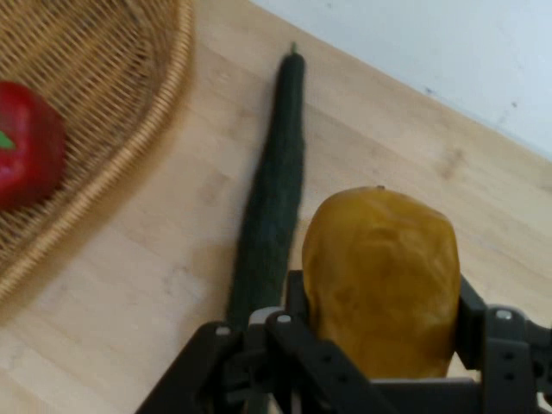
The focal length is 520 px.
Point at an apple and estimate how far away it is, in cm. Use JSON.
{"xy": [26, 142], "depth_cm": 31.1}
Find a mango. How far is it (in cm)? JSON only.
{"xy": [384, 276], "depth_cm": 14.8}
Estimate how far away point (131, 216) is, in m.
0.372
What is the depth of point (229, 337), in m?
0.130
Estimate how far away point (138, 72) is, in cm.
37.4
